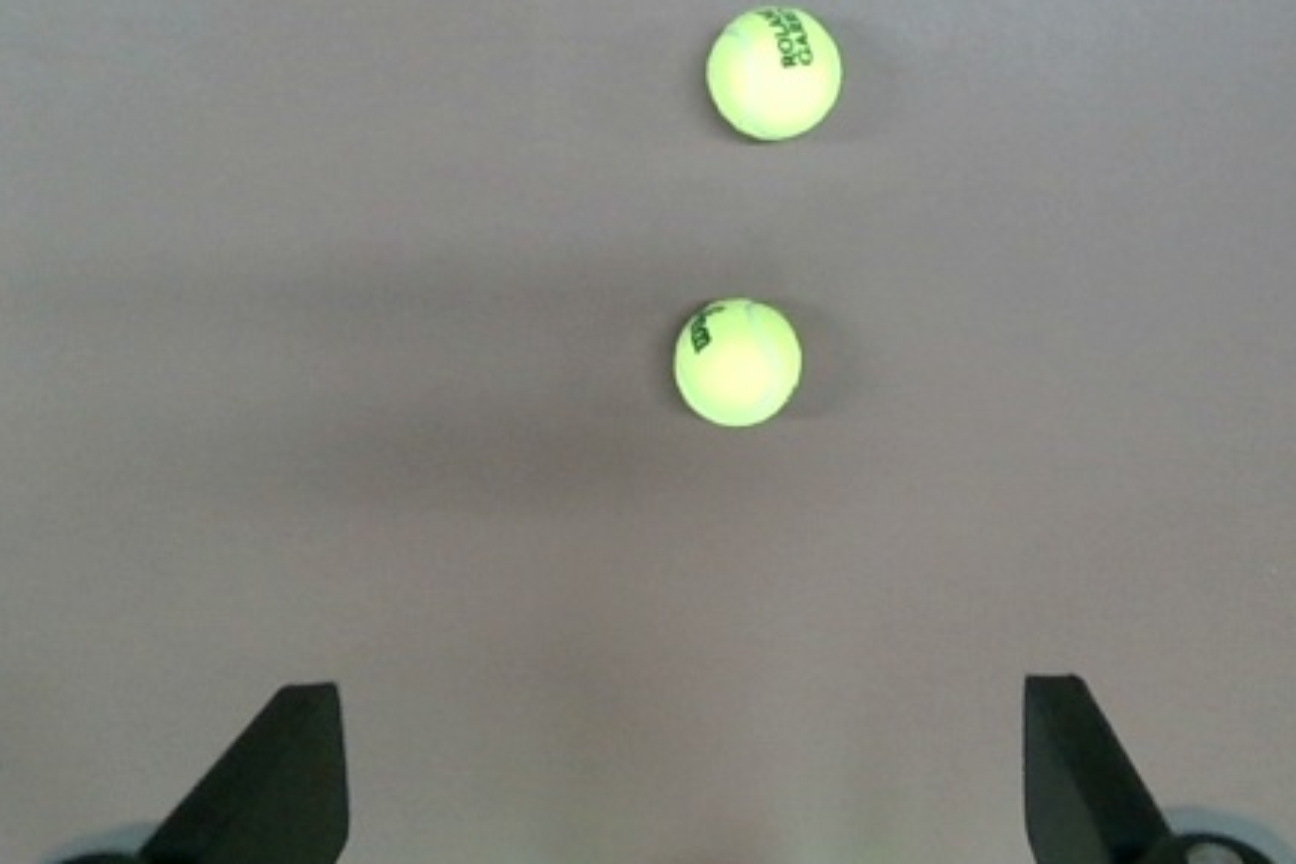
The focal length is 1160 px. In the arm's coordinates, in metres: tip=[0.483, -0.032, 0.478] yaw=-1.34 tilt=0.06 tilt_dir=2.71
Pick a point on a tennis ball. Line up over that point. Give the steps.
Tennis ball: pixel (776, 58)
Going straight down, the gripper lands at: (763, 245)
Gap right in the picture ≈ 0.009 m
Gap up in the picture ≈ 0.101 m
Picture right, in the arm's axes = (cos(yaw), sin(yaw)) = (cos(-1.34), sin(-1.34)) = (0.229, -0.973)
Picture up, in the arm's axes = (-sin(yaw), cos(yaw)) = (0.973, 0.229)
Move = gap right × picture right + gap up × picture up = 0.009 × (0.229, -0.973) + 0.101 × (0.973, 0.229) = (0.100, 0.014) m
New position = tip + move = (0.483, -0.032) + (0.100, 0.014) = (0.583, -0.018) m
Length of the move = √(0.100² + 0.014²) = 0.101 m
Lined up before the move (within 0.02 m)? 0.101 ≥ 0.02, so no
